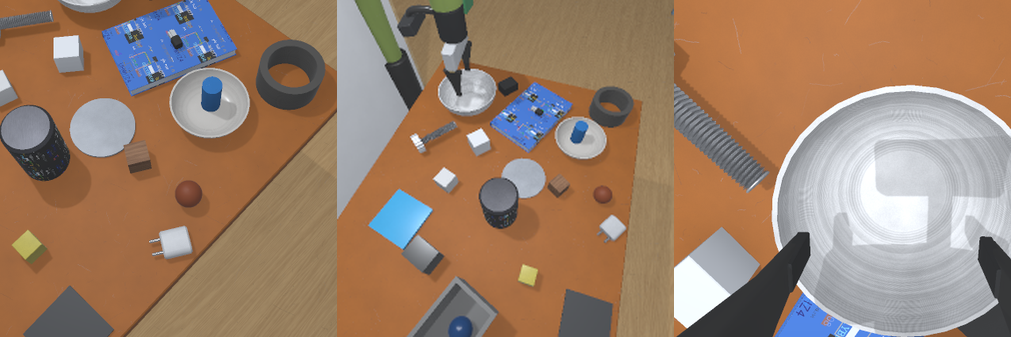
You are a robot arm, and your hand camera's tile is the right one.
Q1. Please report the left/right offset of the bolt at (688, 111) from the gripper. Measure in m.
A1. 0.126 to the left

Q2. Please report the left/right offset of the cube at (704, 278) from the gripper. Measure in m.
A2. 0.122 to the left

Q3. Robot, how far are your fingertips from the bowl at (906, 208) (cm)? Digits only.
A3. 8.2

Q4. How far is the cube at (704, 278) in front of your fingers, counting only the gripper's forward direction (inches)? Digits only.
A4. 1.5

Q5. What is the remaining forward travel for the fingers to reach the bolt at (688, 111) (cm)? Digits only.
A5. 5.2

